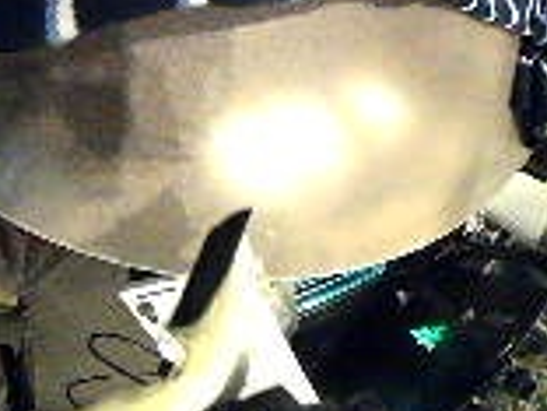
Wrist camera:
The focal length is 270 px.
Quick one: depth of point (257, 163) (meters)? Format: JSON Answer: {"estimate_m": 0.096}
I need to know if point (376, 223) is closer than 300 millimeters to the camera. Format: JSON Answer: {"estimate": true}
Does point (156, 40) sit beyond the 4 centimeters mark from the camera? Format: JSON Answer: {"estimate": true}
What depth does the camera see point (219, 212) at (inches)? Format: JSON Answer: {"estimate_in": 4.0}
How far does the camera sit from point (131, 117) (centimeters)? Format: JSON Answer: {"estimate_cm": 6.9}
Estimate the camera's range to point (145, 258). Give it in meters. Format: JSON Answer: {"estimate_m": 0.103}
